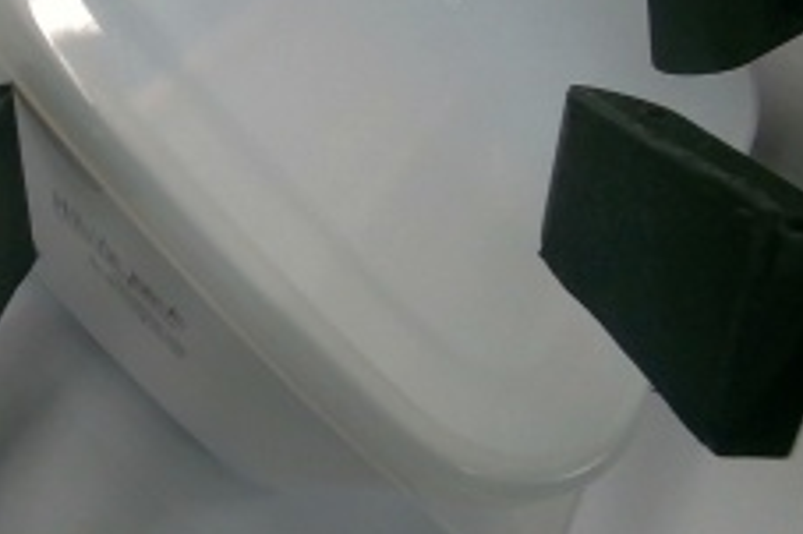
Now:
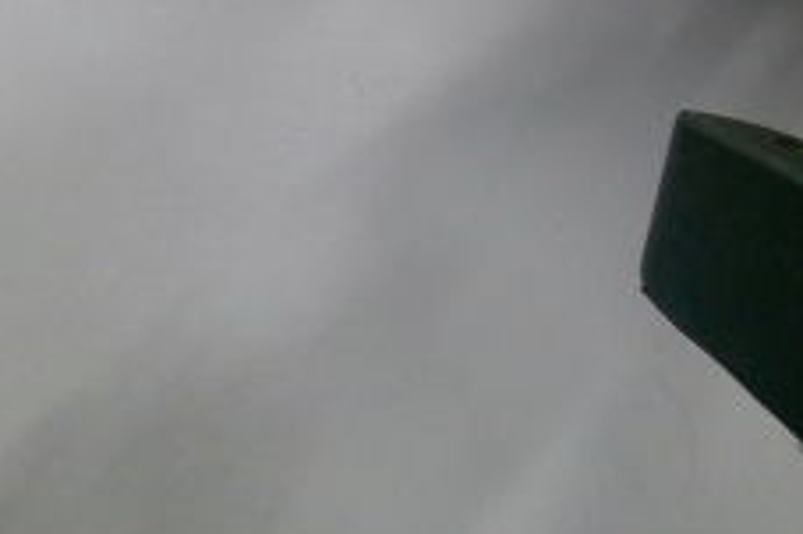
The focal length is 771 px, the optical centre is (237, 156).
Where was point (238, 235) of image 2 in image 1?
[59, 477]
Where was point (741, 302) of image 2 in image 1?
on the gripper
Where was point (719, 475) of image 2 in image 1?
out of view
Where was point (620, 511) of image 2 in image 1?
out of view
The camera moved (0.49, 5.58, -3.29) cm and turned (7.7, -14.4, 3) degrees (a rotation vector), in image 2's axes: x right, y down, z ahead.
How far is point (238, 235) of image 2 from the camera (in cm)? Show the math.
Same point in image 1: (59, 477)
Lens distortion: small
Without the rotation = (59, 477) rotated by (-7.7, 14.4, -3) degrees = (271, 602)
Parallax in y = 602 - 235 = 367 px
Pixels from centre = 602 - 156 = 446 px
Depth = (focal length * move down - pixels from centre * move ahead) / parallax = (771 * 5.58 - 446 * (-3.29)) / 367 = (4302.18 - (-1467.34)) / 367 = 5769.52 / 367 = 15.7 cm
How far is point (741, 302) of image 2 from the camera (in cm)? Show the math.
Same point in image 1: it moves with the camera, so can't triangulate
Estimated depth: about 8.5 cm
